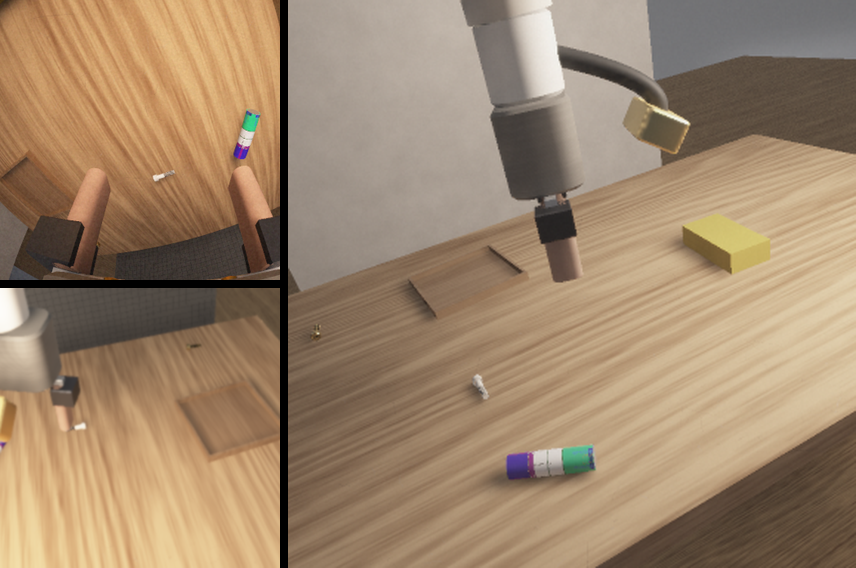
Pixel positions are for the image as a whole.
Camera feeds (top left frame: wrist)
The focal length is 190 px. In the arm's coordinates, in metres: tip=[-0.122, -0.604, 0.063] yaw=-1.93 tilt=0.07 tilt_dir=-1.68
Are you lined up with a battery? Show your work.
Battery: pixel (247, 133)
Spot straight below the gripper: (161, 104)
Gap right in the image ≈ 0.103 m
Gap up in the image ≈ -0.032 m
Image right, in the arm's axes = (cos(yaw), sin(yaw)) = (cos(-1.93), sin(-1.93)) = (-0.352, -0.936)
Image up, in the arm's axes = (-sin(yaw), cos(yaw)) = (0.936, -0.352)
Move = gap right × image right + gap up × image up = 0.103 × (-0.352, -0.936) + (-0.032) × (0.936, -0.352) = (-0.066, -0.085) m
Goal = tip + move = (-0.122, -0.604) + (-0.066, -0.085) = (-0.188, -0.689) m
Length of the move = √((-0.066)² + (-0.085)²) = 0.108 m
Lined up (within 0.02 m)? 0.108 ≥ 0.02, so no
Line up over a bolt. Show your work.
Bolt: pixel (162, 175)
Spot straight below the gripper: (161, 104)
Gap right in the image ≈ -0.001 m
Gap up in the image ≈ -0.099 m
Image right, in the arm's axes = (cos(yaw), sin(yaw)) = (cos(-1.93), sin(-1.93)) = (-0.352, -0.936)
Image up, in the arm's axes = (-sin(yaw), cos(yaw)) = (0.936, -0.352)
Move = gap right × image right + gap up × image up = -0.001 × (-0.352, -0.936) + (-0.099) × (0.936, -0.352) = (-0.092, 0.036) m
Goal = tip + move = (-0.122, -0.604) + (-0.092, 0.036) = (-0.214, -0.568) m
Length of the move = √((-0.092)² + 0.036²) = 0.099 m
Lined up before the move (within 0.02 m)? 0.099 ≥ 0.02, so no
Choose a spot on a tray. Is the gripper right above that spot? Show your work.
Tray: pixel (37, 187)
Spot straight below the gripper: (161, 104)
Gap right in the image ≈ -0.218 m
Gap up in the image ≈ -0.128 m
Image right, in the arm's axes = (cos(yaw), sin(yaw)) = (cos(-1.93), sin(-1.93)) = (-0.352, -0.936)
Image up, in the arm's axes = (-sin(yaw), cos(yaw)) = (0.936, -0.352)
Move = gap right × image right + gap up × image up = -0.218 × (-0.352, -0.936) + (-0.128) × (0.936, -0.352) = (-0.043, 0.249) m
Goal = tip + move = (-0.122, -0.604) + (-0.043, 0.249) = (-0.165, -0.355) m
Length of the move = √((-0.043)² + 0.249²) = 0.253 m
Lined up (within 0.02 m)? 0.253 ≥ 0.02, so no
